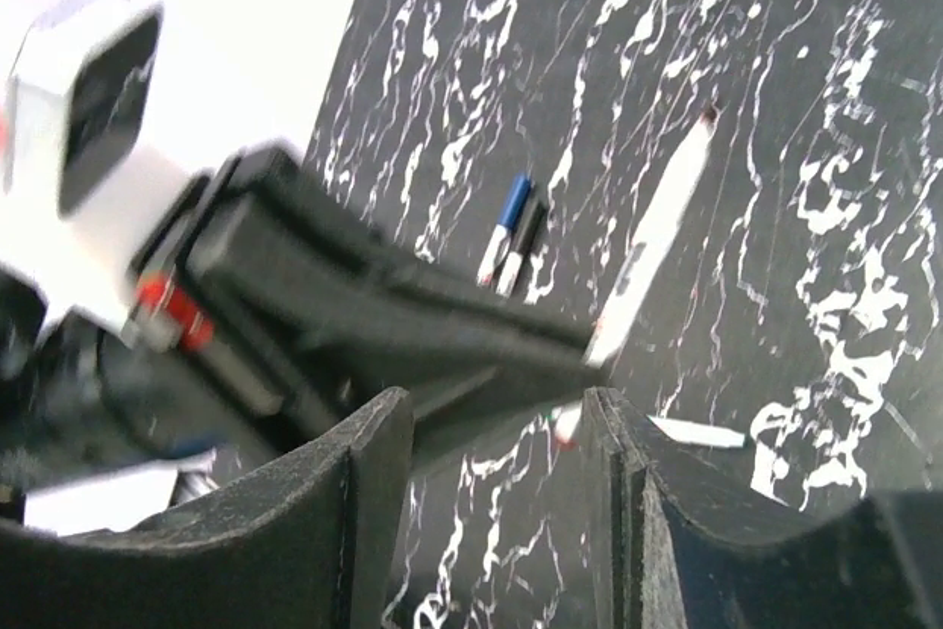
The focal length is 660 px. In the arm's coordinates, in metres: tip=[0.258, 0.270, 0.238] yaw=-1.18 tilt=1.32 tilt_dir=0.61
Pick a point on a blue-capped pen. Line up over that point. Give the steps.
Blue-capped pen: at (519, 190)
Spot straight below the gripper: (819, 483)
Error right in the image ≈ -0.170 m
Error up in the image ≈ 0.223 m
Image right, in the arm's axes = (cos(yaw), sin(yaw)) = (cos(-1.18), sin(-1.18)) = (0.381, -0.925)
Image up, in the arm's axes = (-sin(yaw), cos(yaw)) = (0.925, 0.381)
Move = error right × image right + error up × image up = -0.170 × (0.381, -0.925) + 0.223 × (0.925, 0.381) = (0.142, 0.242) m
Goal = tip + move = (0.258, 0.270) + (0.142, 0.242) = (0.400, 0.512) m
Distance to move = √(0.142² + 0.242²) = 0.281 m
Lined up before the move (within 0.02 m)? 0.281 ≥ 0.02, so no
